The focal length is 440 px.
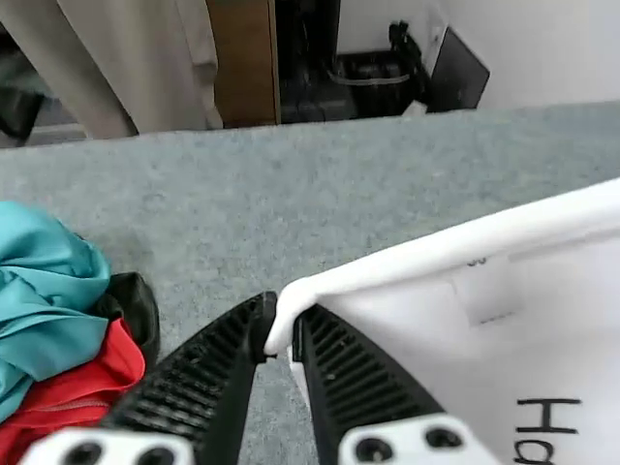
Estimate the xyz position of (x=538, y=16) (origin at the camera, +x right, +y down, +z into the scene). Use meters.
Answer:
(0.460, -0.404, 0.848)

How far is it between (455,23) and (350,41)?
40.7cm

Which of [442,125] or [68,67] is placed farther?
[68,67]

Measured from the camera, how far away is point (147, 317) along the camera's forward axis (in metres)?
0.396

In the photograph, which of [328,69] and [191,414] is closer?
[191,414]

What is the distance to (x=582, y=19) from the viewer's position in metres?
0.745

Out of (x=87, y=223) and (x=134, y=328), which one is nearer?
(x=134, y=328)

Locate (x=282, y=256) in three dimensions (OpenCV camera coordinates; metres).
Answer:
(-0.016, 0.029, 0.440)

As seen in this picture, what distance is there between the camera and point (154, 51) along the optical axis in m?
0.673

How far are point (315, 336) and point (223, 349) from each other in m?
0.023

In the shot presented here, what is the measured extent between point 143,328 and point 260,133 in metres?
0.273

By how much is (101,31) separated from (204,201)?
34.7 cm

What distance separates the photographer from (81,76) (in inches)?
30.12

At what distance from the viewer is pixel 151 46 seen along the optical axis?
2.176 feet

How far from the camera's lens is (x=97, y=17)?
624 mm

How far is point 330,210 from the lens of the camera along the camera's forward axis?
46.7cm

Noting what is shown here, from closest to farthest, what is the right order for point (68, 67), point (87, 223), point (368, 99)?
point (87, 223)
point (68, 67)
point (368, 99)

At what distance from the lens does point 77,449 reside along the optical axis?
0.233ft

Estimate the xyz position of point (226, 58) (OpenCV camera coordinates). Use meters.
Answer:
(-0.178, -0.415, 1.090)

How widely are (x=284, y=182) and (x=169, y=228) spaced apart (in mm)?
135

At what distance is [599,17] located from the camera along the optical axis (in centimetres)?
70.9

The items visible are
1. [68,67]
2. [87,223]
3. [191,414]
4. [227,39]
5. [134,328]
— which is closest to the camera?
[191,414]

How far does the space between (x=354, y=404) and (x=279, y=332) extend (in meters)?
0.039
